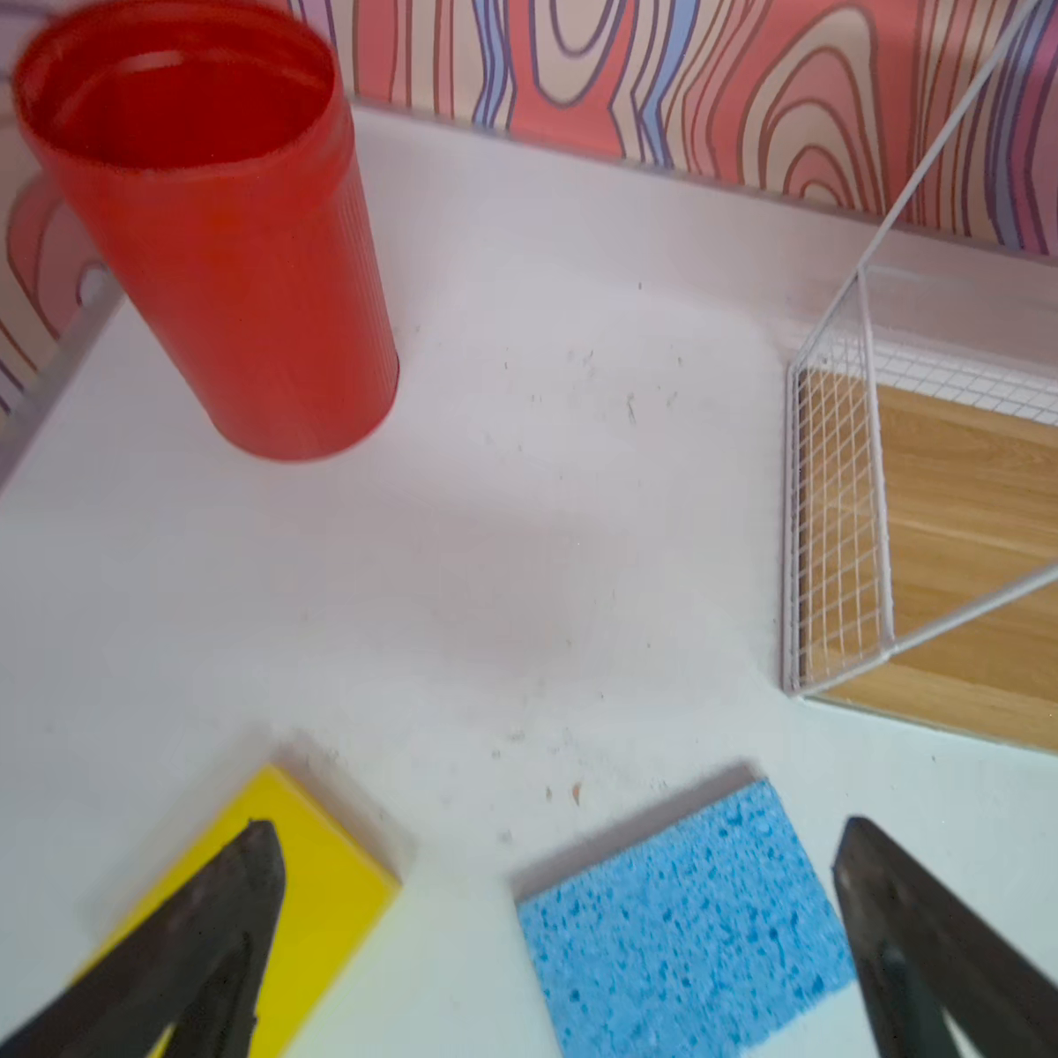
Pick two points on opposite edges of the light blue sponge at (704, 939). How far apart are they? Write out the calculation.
Real span ≈ 12.0 cm
Opposite edges: (552, 1019), (817, 881)
Apparent span = sqrt((817 - 552)^2 + (1019 - 881)^2) = 299 px
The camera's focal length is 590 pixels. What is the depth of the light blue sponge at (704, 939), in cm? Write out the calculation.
Distance = focal length * real span / apparent span = 590 * 12.0 / 299 = 23.7 cm
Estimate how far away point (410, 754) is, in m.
0.265
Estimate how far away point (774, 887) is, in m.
0.250
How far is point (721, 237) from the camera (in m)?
0.427
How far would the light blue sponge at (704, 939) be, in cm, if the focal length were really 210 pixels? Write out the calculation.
Distance = focal length * real span / apparent span = 210 * 12.0 / 299 = 8.4 cm
